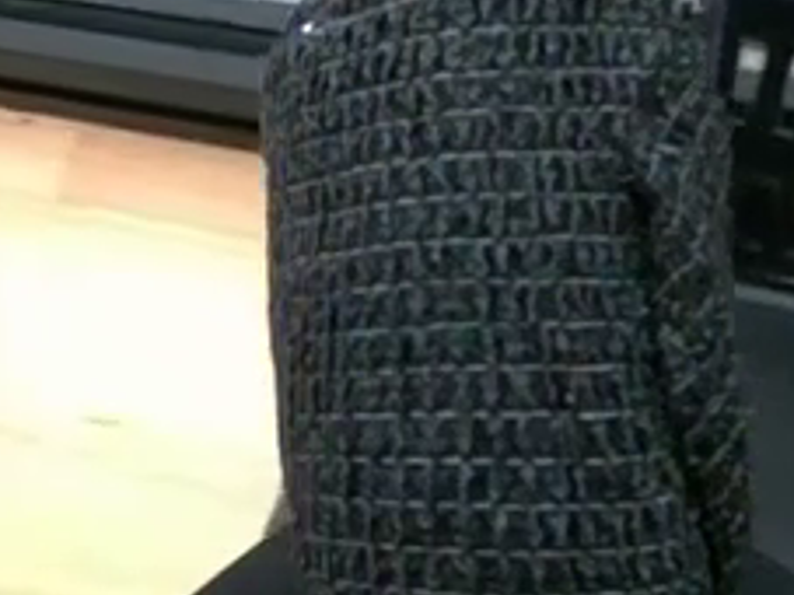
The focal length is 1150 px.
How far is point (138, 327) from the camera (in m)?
0.199
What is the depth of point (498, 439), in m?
0.074
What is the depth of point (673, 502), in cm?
7.6
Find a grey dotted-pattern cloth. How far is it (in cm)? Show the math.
Location: (491, 99)
Endpoints: (286, 458), (744, 436)
Apparent size = √((744 − 286)² + (458 − 436)²) = 459 px
True size ≈ 3.2 cm
Distance from the camera = focal length × true size / apparent size = 1150 × 3.2 / 459 = 8.0 cm
